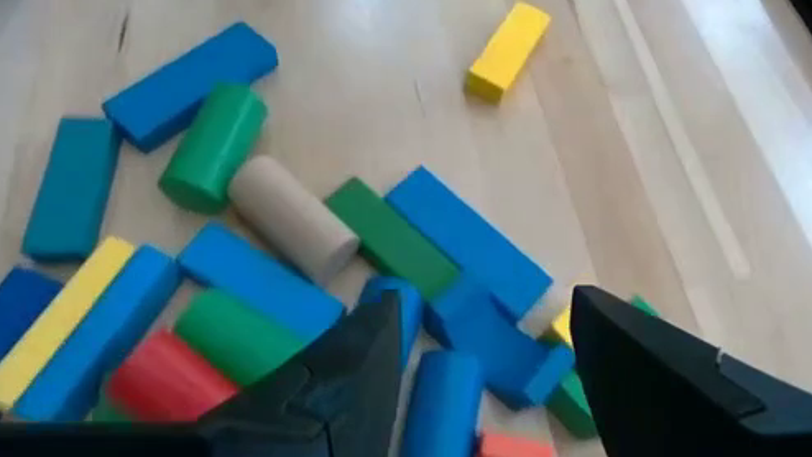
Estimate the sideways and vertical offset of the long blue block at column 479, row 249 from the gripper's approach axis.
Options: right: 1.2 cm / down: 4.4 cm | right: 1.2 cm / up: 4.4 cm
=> right: 1.2 cm / down: 4.4 cm
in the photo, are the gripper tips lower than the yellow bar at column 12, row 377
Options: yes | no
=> no
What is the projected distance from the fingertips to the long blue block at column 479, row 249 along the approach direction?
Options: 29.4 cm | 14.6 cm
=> 14.6 cm
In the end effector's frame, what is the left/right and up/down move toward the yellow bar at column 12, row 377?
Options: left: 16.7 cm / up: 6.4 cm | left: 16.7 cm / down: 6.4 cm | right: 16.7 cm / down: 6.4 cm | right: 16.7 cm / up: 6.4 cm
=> left: 16.7 cm / down: 6.4 cm
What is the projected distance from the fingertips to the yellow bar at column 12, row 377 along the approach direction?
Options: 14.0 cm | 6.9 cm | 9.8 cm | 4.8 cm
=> 6.9 cm
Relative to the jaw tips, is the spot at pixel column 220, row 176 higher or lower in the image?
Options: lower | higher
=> higher
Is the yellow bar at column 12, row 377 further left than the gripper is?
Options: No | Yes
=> Yes
